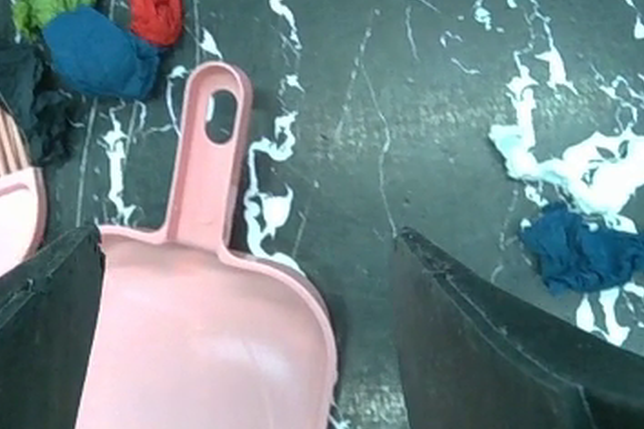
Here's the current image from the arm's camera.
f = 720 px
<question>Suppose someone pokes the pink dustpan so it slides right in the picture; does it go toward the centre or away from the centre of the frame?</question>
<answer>toward the centre</answer>
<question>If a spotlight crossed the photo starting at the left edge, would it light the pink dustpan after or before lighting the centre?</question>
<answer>before</answer>
